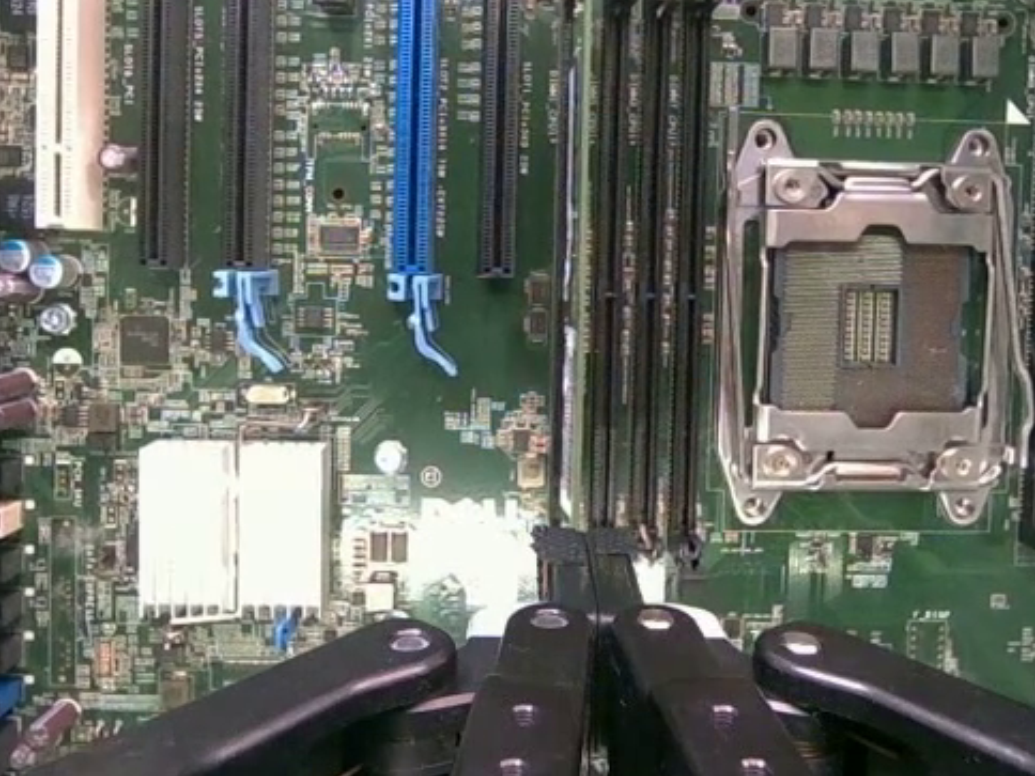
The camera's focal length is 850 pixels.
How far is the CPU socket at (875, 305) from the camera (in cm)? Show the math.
Real size ~ 8.3 cm
Edges: (875, 163), (875, 488)
Size in pixels = 488 - 163 = 325 px
Distance = focal length * real size / size in pixels = 850 * 8.3 / 325 = 21.7 cm
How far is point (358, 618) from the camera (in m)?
0.215
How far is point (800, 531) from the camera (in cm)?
21.9
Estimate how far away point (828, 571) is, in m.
0.220
